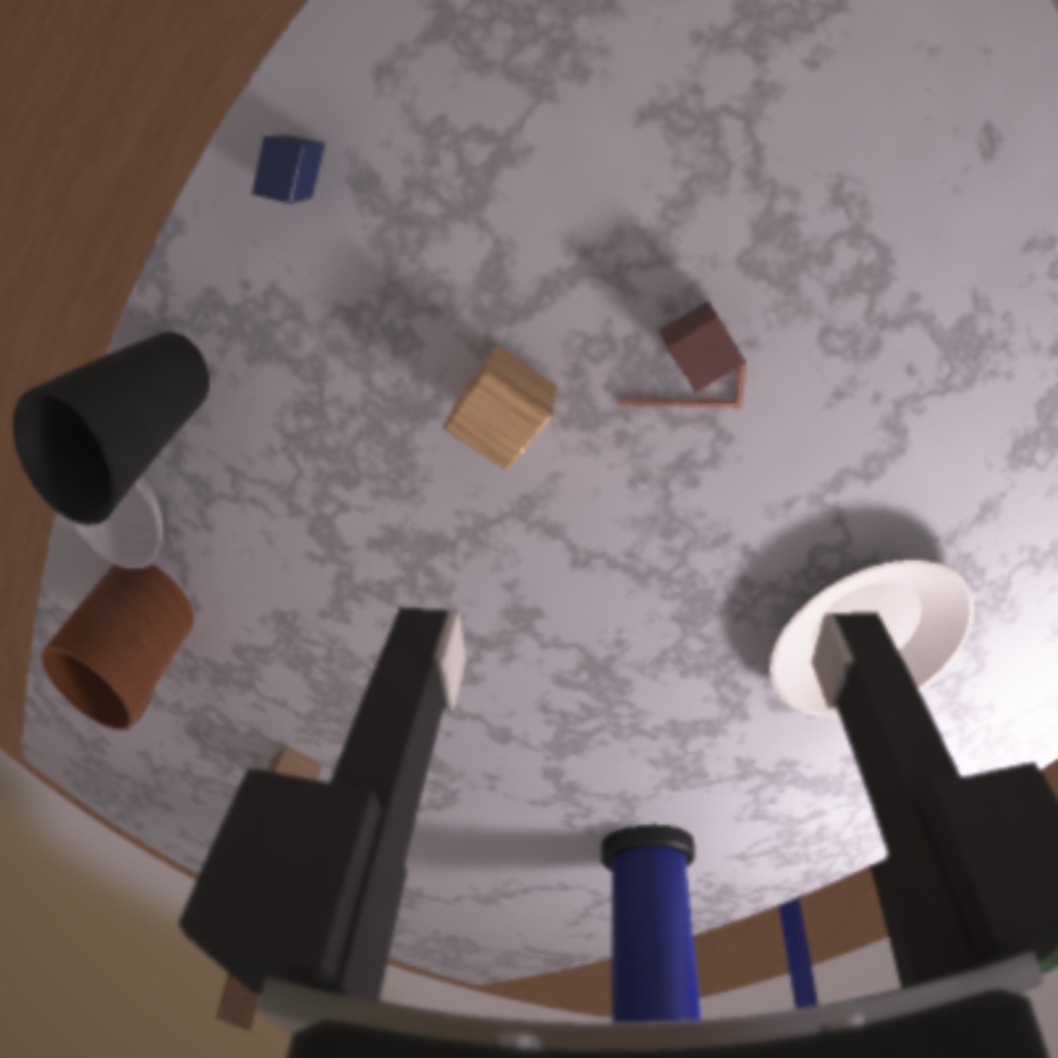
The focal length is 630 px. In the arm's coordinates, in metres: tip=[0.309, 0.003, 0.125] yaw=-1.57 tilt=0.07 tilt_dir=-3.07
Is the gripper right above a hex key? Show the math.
Hex key: at (692, 401)
Spot straight below the gripper: (620, 343)
Gap right in the picture ≈ 0.036 m
Gap up in the picture ≈ -0.028 m
Picture right, in the arm's axes = (cos(yaw), sin(yaw)) = (cos(-1.57), sin(-1.57)) = (0.001, -1.000)
Picture up, in the arm's axes = (-sin(yaw), cos(yaw)) = (1.000, 0.001)
Move = gap right * picture right + gap up * picture up = 0.036 * (0.001, -1.000) + (-0.028) * (1.000, 0.001) = (-0.028, -0.036) m
Target = tip + move = (0.309, 0.003) + (-0.028, -0.036) = (0.281, -0.033) m
Length of the move = sqrt((-0.028)^2 + (-0.036)^2) = 0.046 m
Lined up (within 0.02 m)? 0.046 >= 0.02, so no
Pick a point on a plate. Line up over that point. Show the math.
Plate: at (910, 608)
Spot straight below the gripper: (620, 343)
Gap right in the picture ≈ 0.197 m
Gap up in the picture ≈ -0.166 m
Picture right, in the arm's axes = (cos(yaw), sin(yaw)) = (cos(-1.57), sin(-1.57)) = (0.001, -1.000)
Picture up, in the arm's axes = (-sin(yaw), cos(yaw)) = (1.000, 0.001)
Move = gap right * picture right + gap up * picture up = 0.197 * (0.001, -1.000) + (-0.166) * (1.000, 0.001) = (-0.166, -0.197) m
Target = tip + move = (0.309, 0.003) + (-0.166, -0.197) = (0.143, -0.194) m
Length of the move = sqrt((-0.166)^2 + (-0.197)^2) = 0.258 m
Lined up to begin with (within 0.02 m)? 0.258 >= 0.02, so no
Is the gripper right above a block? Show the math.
Block: at (501, 409)
Spot straight below the gripper: (620, 343)
Gap right in the picture ≈ -0.052 m
Gap up in the picture ≈ -0.020 m
Picture right, in the arm's axes = (cos(yaw), sin(yaw)) = (cos(-1.57), sin(-1.57)) = (0.001, -1.000)
Picture up, in the arm's axes = (-sin(yaw), cos(yaw)) = (1.000, 0.001)
Move = gap right * picture right + gap up * picture up = -0.052 * (0.001, -1.000) + (-0.020) * (1.000, 0.001) = (-0.020, 0.052) m
Target = tip + move = (0.309, 0.003) + (-0.020, 0.052) = (0.289, 0.055) m
Length of the move = sqrt((-0.020)^2 + 0.052^2) = 0.056 m
Lined up (within 0.02 m)? 0.056 >= 0.02, so no
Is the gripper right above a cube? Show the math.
Cube: at (703, 346)
Spot straight below the gripper: (620, 343)
Gap right in the picture ≈ 0.035 m
Gap up in the picture ≈ 0.008 m
Picture right, in the arm's axes = (cos(yaw), sin(yaw)) = (cos(-1.57), sin(-1.57)) = (0.001, -1.000)
Picture up, in the arm's axes = (-sin(yaw), cos(yaw)) = (1.000, 0.001)
Move = gap right * picture right + gap up * picture up = 0.035 * (0.001, -1.000) + 0.008 * (1.000, 0.001) = (0.008, -0.035) m
Target = tip + move = (0.309, 0.003) + (0.008, -0.035) = (0.317, -0.032) m
Length of the move = sqrt(0.008^2 + (-0.035)^2) = 0.036 m
Lined up (within 0.02 m)? 0.036 >= 0.02, so no
